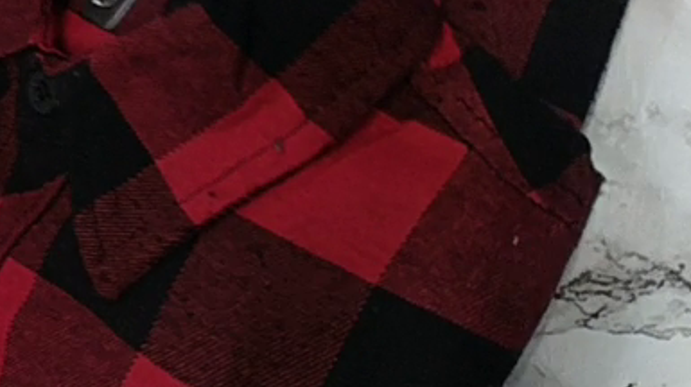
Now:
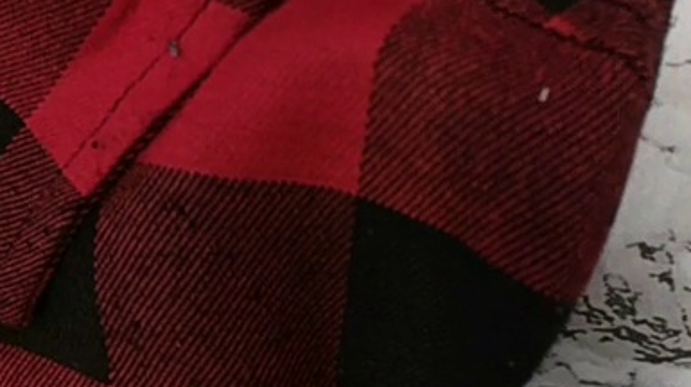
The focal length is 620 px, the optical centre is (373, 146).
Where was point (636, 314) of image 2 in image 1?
out of view
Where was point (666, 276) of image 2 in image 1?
out of view
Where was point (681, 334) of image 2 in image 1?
out of view
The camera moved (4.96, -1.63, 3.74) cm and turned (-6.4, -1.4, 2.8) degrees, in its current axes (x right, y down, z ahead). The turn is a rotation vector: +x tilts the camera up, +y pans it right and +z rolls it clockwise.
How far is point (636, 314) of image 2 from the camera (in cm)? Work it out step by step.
Same point in image 1: out of view, so can't triangulate
Estimated depth ≈ 9.6 cm
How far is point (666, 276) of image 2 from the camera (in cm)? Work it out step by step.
Same point in image 1: out of view, so can't triangulate
Estimated depth ≈ 9.5 cm
